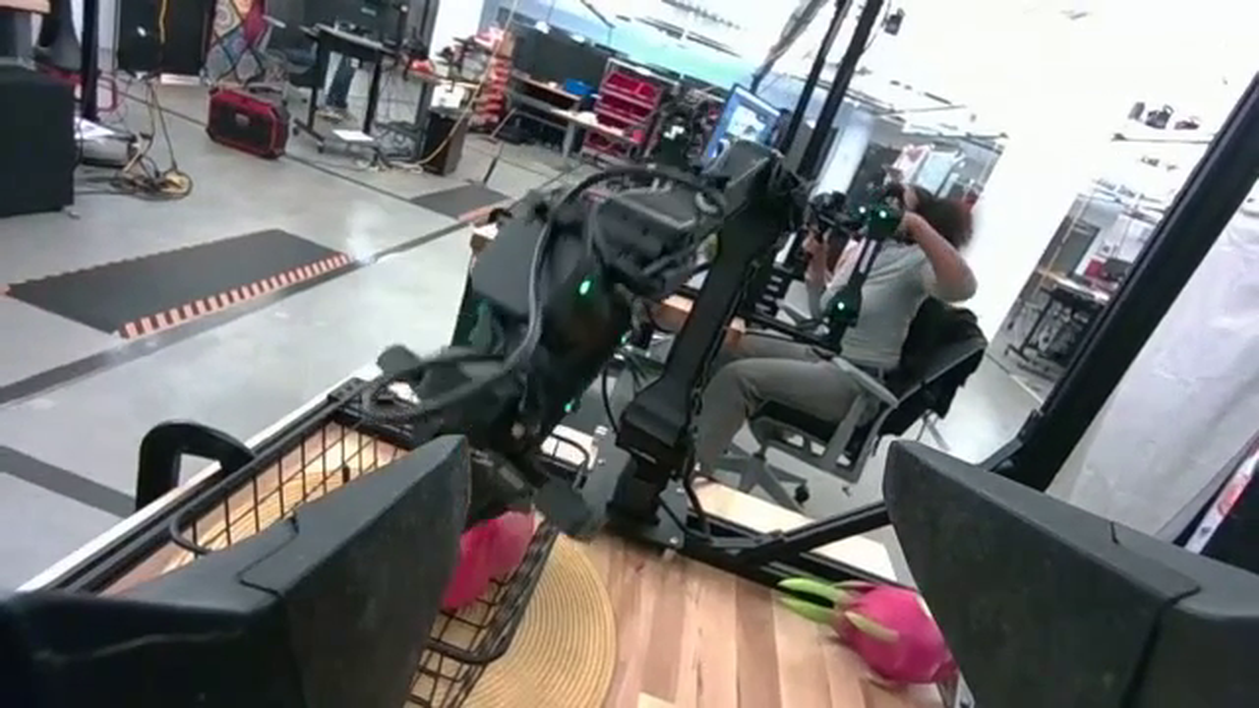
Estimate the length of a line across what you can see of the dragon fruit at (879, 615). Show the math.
Physical size ≈ 8.0 cm
Edges: (852, 650), (901, 589)
Apparent size = √((901 - 852)² + (650 - 589)²) = 78 px
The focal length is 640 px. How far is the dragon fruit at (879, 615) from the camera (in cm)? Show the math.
Distance from the camera = focal length × physical size / apparent size = 640 × 8.0 / 78 = 65.6 cm
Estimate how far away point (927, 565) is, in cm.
9.5
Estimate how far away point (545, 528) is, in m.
0.593
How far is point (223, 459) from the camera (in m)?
0.582
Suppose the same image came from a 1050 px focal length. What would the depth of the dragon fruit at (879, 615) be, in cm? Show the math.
Distance from the camera = focal length × physical size / apparent size = 1050 × 8.0 / 78 = 107.7 cm
